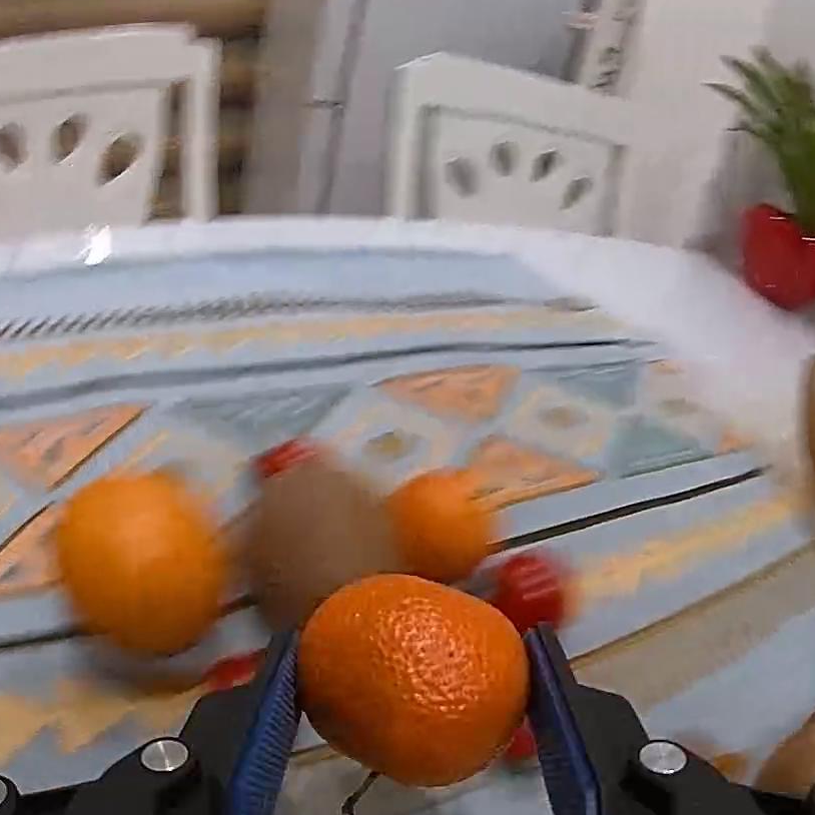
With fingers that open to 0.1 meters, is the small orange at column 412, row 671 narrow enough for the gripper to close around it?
Yes
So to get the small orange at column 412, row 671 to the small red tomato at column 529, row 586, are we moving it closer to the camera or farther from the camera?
Farther
